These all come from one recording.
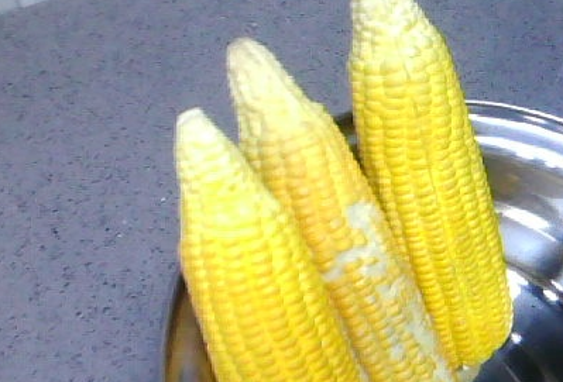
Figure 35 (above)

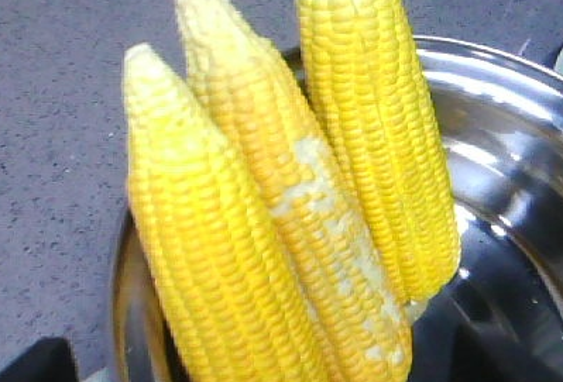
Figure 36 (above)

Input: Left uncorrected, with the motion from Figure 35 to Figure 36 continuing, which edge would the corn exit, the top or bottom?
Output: top
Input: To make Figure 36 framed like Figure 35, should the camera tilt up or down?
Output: up
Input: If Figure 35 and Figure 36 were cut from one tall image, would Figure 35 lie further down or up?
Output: up
